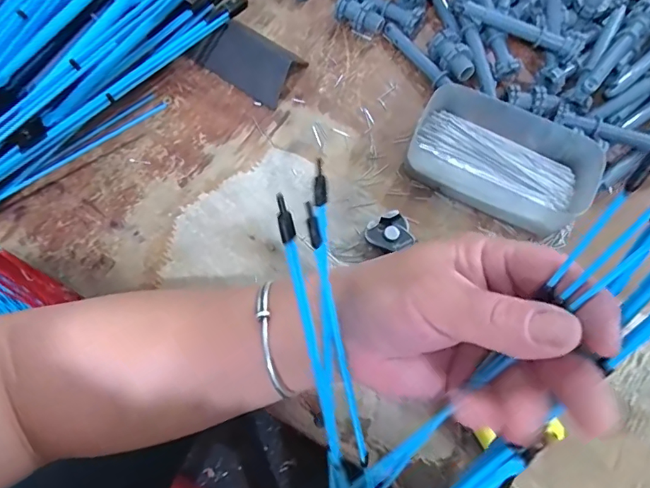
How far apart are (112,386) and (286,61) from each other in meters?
0.241

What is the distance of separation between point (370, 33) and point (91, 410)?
0.326 meters

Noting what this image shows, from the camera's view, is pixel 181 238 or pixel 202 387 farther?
pixel 181 238

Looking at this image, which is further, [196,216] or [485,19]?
[485,19]

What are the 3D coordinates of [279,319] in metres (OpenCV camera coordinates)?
(-0.022, 0.036, 0.227)

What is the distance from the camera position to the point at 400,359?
0.207 meters

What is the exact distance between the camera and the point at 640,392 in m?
0.293

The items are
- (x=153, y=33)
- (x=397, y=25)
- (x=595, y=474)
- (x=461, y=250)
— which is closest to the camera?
(x=461, y=250)

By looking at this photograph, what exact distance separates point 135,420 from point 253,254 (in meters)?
0.121

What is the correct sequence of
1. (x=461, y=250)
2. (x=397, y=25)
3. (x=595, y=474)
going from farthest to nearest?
(x=397, y=25) > (x=595, y=474) > (x=461, y=250)

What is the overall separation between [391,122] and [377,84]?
0.118 feet

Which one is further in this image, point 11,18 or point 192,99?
point 192,99

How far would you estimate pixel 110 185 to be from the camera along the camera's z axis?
0.327 metres

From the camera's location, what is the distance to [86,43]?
0.307m

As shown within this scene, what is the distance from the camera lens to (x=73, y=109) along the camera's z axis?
1.032 ft

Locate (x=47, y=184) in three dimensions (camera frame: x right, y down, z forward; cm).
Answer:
(-19.4, -4.1, 32.4)

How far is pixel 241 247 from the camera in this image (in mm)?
314

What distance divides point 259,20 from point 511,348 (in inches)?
12.90

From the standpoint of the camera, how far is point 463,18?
1.192 ft

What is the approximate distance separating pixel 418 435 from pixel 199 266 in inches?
6.75

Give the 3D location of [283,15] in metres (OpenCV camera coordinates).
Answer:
(-0.034, -0.188, 0.386)

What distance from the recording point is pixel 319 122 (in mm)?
348

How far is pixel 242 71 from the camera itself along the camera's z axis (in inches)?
13.99
